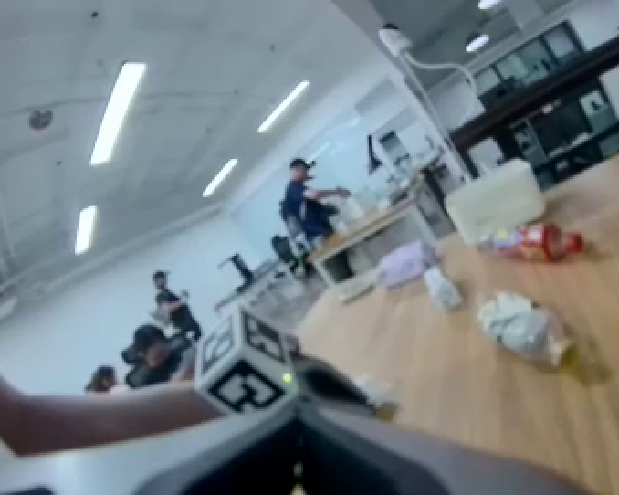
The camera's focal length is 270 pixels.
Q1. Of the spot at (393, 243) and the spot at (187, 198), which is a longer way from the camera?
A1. spot at (187, 198)

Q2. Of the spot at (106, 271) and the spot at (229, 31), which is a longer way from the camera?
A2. spot at (106, 271)

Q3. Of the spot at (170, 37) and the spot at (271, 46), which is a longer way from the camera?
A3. spot at (271, 46)

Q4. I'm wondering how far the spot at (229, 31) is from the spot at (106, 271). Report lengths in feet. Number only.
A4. 14.8

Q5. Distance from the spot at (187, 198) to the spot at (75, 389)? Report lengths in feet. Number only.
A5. 15.3

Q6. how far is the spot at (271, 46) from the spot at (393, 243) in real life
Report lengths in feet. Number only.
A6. 12.1

